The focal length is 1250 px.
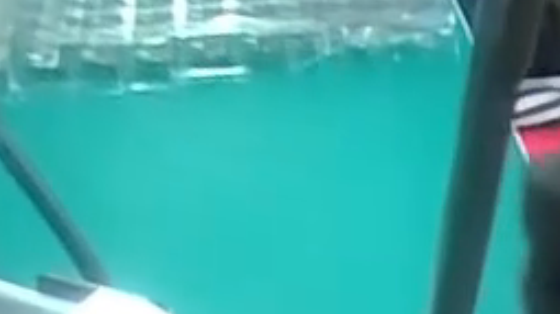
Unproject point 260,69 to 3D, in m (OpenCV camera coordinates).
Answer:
(-0.012, -0.053, 0.757)

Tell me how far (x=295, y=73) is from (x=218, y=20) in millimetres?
63

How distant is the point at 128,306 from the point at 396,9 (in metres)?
0.503

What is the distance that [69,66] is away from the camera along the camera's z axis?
2.501ft

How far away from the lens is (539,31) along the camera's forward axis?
1.102m

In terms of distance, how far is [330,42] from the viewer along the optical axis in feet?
2.480

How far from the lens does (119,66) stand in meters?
0.760

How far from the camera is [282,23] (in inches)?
30.41

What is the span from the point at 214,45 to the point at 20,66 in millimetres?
114

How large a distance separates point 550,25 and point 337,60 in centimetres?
41.0

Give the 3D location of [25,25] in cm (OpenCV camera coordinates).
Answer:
(-15.6, -8.1, 78.6)

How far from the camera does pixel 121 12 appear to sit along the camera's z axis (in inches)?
31.97

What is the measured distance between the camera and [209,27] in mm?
773

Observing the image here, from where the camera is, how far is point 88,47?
0.771 meters

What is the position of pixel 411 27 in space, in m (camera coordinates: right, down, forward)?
(0.080, -0.079, 0.759)

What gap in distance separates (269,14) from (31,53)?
145 millimetres

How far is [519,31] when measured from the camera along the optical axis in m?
1.092
